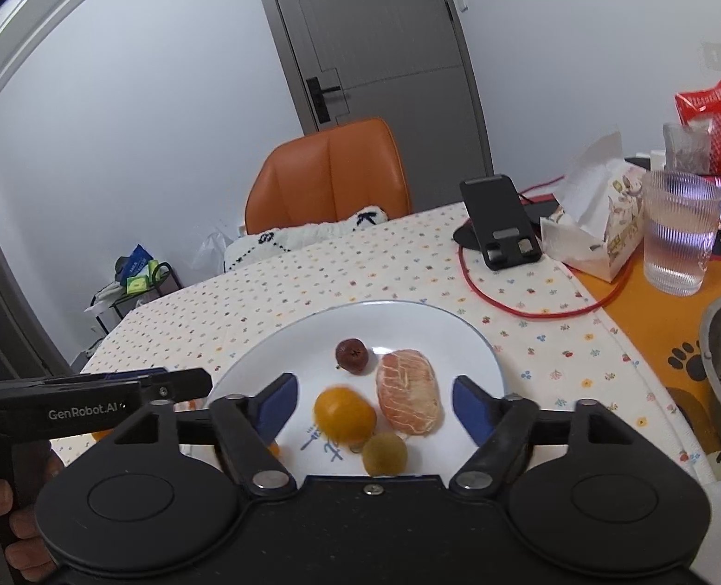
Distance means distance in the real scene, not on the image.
Straight-line distance, the spot at pixel (x=568, y=427) to the spot at pixel (x=420, y=21): 1.83 meters.
Measured from the camera, the spot at pixel (x=394, y=31) is 1.31 meters away.
The spot at pixel (x=159, y=255) has a depth from the camera of 1.82 meters.
The estimated depth of the spot at pixel (x=477, y=246) from the camera is 0.39 meters.
